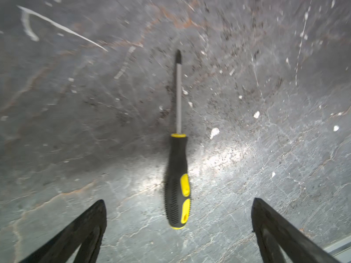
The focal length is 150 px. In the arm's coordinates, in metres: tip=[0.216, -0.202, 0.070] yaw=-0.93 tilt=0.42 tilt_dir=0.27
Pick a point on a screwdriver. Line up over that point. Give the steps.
Screwdriver: pixel (178, 173)
Spot straight below the gripper: (170, 180)
Gap right in the picture ≈ 0.007 m
Gap up in the picture ≈ 0.006 m
Picture right, in the arm's axes = (cos(yaw), sin(yaw)) = (cos(-0.93), sin(-0.93)) = (0.598, -0.802)
Picture up, in the arm's axes = (-sin(yaw), cos(yaw)) = (0.802, 0.598)
Move = gap right · picture right + gap up · picture up = 0.007 · (0.598, -0.802) + 0.006 · (0.802, 0.598) = (0.009, -0.002) m
Goal = tip + move = (0.216, -0.202) + (0.009, -0.002) = (0.225, -0.204) m
Distance to move = √(0.009² + (-0.002)²) = 0.009 m
Lined up to begin with (within 0.02 m)? 0.009 < 0.02, so yes
